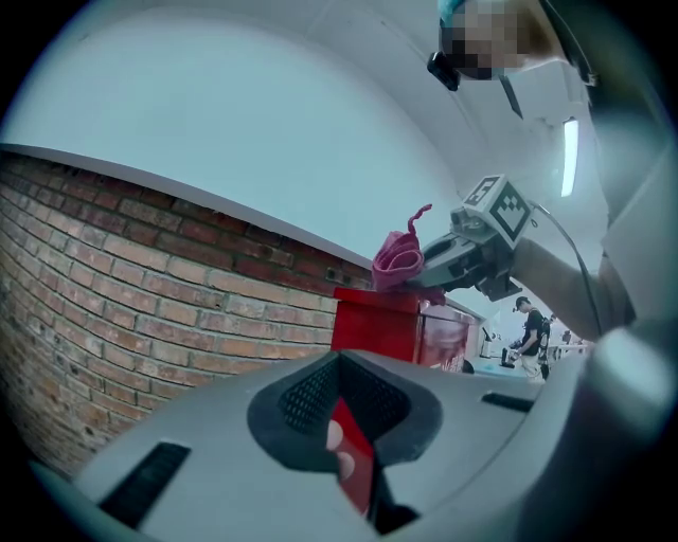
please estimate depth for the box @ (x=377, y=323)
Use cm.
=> 23.6cm
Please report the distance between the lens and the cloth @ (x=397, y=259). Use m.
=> 0.185m
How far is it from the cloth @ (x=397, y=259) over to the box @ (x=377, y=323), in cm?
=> 10.8cm
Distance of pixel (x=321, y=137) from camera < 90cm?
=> yes
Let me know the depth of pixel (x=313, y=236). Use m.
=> 0.441m
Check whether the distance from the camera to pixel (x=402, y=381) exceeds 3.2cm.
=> yes
